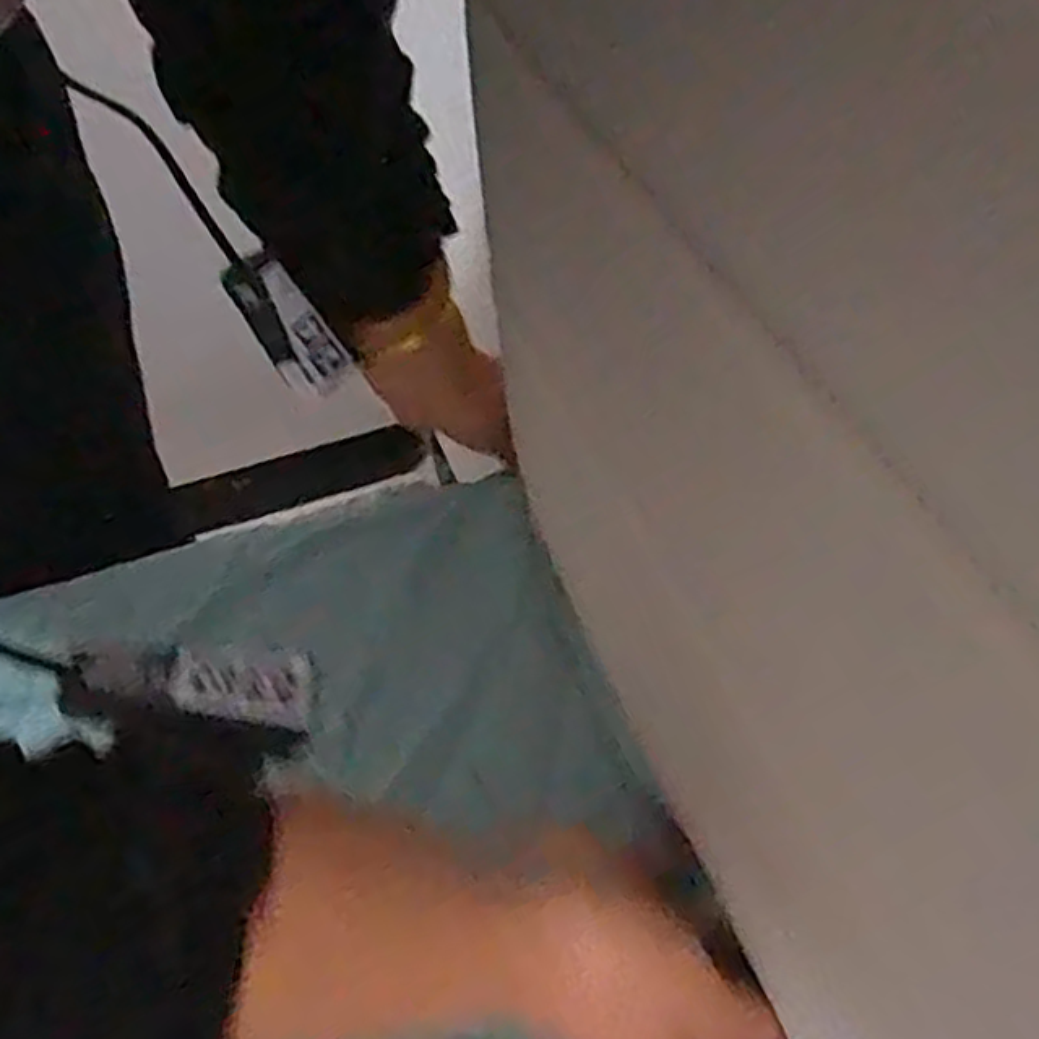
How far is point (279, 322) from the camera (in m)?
0.461
